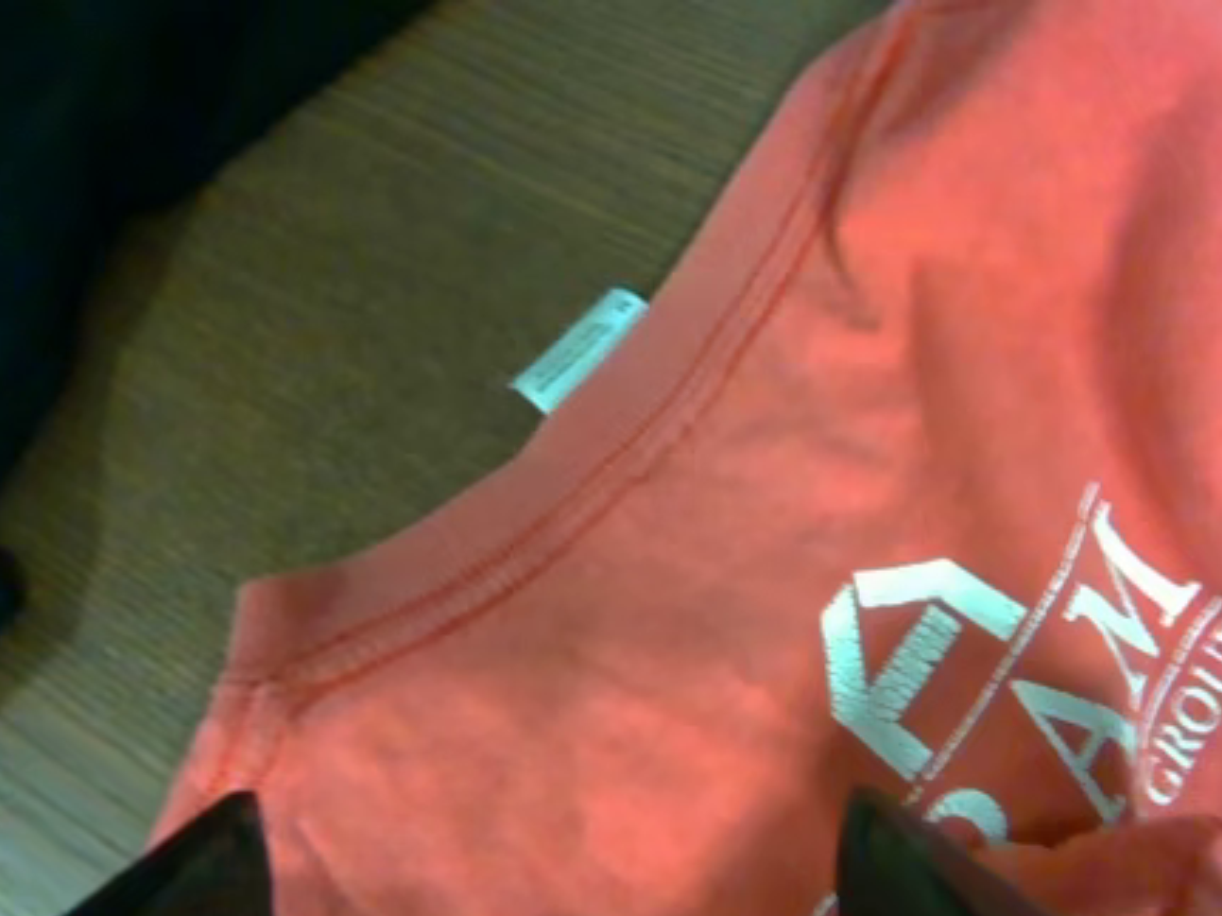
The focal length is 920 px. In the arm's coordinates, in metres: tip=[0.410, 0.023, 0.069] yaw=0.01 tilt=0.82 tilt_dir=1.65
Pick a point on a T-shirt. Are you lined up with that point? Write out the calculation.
T-shirt: at (971, 534)
Where the gripper would land if lowered straight down: (585, 847)
Offset right in the picture ≈ 0.072 m
Offset up in the picture ≈ 0.054 m
Picture right, in the arm's axes = (cos(yaw), sin(yaw)) = (cos(0.01), sin(0.01)) = (1.000, 0.010)
Picture up, in the arm's axes = (-sin(yaw), cos(yaw)) = (-0.010, 1.000)
Move = offset right * picture right + offset up * picture up = 0.072 * (1.000, 0.010) + 0.054 * (-0.010, 1.000) = (0.071, 0.055) m
Target = tip + move = (0.410, 0.023) + (0.071, 0.055) = (0.481, 0.078) m
Length of the move = sqrt(0.071^2 + 0.055^2) = 0.090 m
Lined up (within 0.02 m)? 0.090 >= 0.02, so no
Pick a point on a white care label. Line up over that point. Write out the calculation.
White care label: at (574, 355)
Where the gripper would land if lowered straight down: (585, 847)
Offset right in the picture ≈ -0.002 m
Offset up in the picture ≈ 0.099 m
Picture right, in the arm's axes = (cos(yaw), sin(yaw)) = (cos(0.01), sin(0.01)) = (1.000, 0.010)
Picture up, in the arm's axes = (-sin(yaw), cos(yaw)) = (-0.010, 1.000)
Move = offset right * picture right + offset up * picture up = -0.002 * (1.000, 0.010) + 0.099 * (-0.010, 1.000) = (-0.003, 0.099) m
Target = tip + move = (0.410, 0.023) + (-0.003, 0.099) = (0.407, 0.122) m
Length of the move = sqrt((-0.003)^2 + 0.099^2) = 0.099 m
Lined up to begin with (within 0.02 m)? 0.099 >= 0.02, so no
